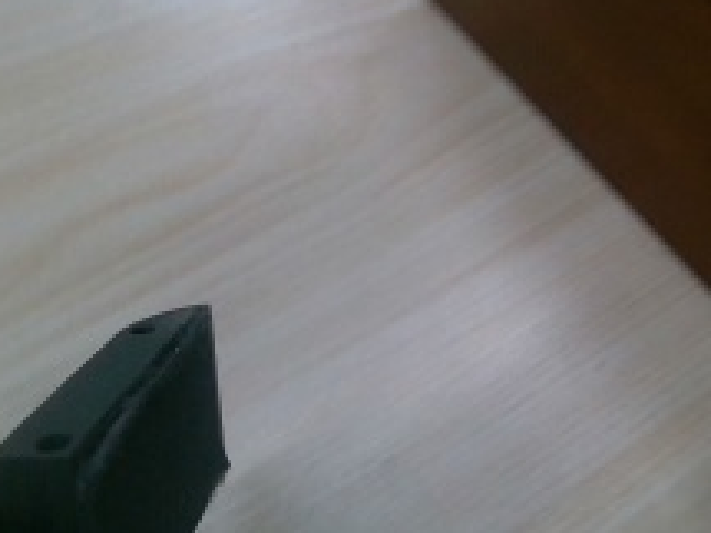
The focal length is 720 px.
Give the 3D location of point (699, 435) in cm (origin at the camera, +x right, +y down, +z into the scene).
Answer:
(6.5, 3.2, 13.0)

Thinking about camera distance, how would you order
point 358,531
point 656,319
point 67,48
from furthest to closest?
point 67,48 → point 656,319 → point 358,531

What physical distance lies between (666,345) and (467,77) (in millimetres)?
79

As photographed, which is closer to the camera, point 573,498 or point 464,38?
point 573,498

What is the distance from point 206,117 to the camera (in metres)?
0.167

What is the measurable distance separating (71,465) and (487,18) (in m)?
0.143

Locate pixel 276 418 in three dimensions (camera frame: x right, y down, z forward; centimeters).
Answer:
(-1.4, 2.8, 13.1)

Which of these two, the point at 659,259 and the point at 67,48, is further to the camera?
the point at 67,48

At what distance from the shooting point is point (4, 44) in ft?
0.582

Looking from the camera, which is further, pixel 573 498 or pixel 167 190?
pixel 167 190

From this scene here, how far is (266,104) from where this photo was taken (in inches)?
6.68

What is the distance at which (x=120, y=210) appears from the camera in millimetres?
154

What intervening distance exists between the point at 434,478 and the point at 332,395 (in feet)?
0.079

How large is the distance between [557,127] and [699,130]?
0.132 feet

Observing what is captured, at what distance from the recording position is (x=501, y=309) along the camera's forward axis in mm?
143

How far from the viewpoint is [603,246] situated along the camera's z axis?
151mm

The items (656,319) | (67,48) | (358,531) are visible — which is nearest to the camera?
(358,531)

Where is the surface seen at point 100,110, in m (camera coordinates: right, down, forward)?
(-0.057, -0.035, 0.168)

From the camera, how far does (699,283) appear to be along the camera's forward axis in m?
0.146

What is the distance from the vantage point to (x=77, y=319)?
141 millimetres

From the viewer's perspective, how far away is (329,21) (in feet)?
0.603

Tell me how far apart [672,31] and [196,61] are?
0.350 ft

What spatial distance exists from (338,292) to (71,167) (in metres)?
0.065
